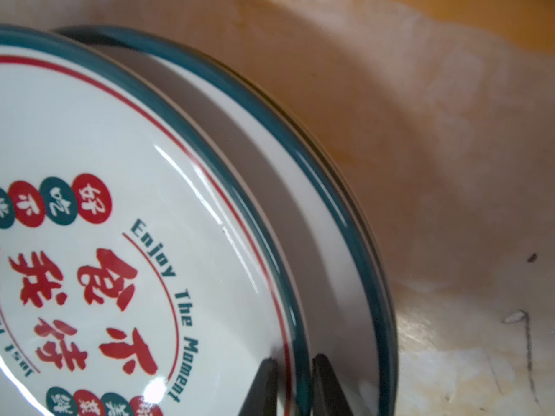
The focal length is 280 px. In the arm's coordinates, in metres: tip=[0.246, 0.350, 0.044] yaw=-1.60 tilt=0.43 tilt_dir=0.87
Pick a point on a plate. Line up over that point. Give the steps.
Plate: pixel (96, 260)
Where the gripper would land: (290, 371)
Gap right in the image ~ -0.084 m
Gap up in the image ~ 0.026 m
Image right, in the arm's axes = (cos(yaw), sin(yaw)) = (cos(-1.60), sin(-1.60)) = (-0.029, -1.000)
Image up, in the arm's axes = (-sin(yaw), cos(yaw)) = (1.000, -0.029)
Move = gap right * image right + gap up * image up = -0.084 * (-0.029, -1.000) + 0.026 * (1.000, -0.029) = (0.028, 0.083) m
New position = tip + move = (0.246, 0.350) + (0.028, 0.083) = (0.274, 0.433) m
Length of the move = sqrt(0.028**2 + 0.083**2) = 0.088 m
Lined up to begin with (within 0.02 m)? 0.088 >= 0.02, so no
